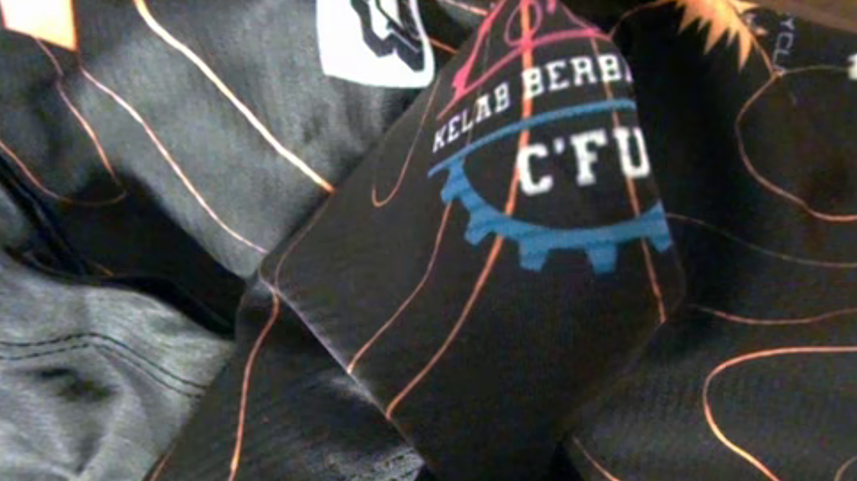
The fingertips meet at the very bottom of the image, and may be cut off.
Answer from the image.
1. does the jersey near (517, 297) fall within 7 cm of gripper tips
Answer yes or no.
Yes
